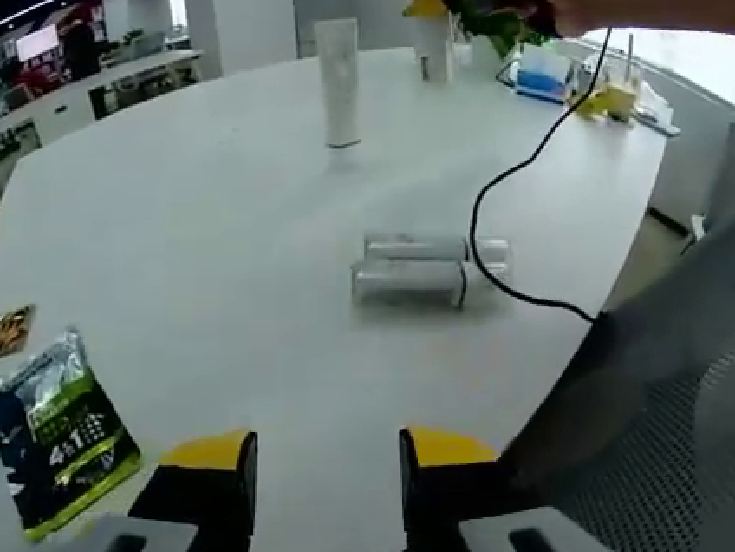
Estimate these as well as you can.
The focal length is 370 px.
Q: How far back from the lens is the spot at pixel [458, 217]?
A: About 37.0 centimeters from the camera.
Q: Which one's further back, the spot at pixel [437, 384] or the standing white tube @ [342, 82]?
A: My answer is the standing white tube @ [342, 82].
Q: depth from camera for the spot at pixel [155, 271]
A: About 29.5 centimeters from the camera.
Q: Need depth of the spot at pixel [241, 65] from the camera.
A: Its depth is about 248.3 centimeters.
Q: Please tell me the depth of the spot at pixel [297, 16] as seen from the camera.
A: The camera is 308.4 centimeters from the spot at pixel [297, 16].
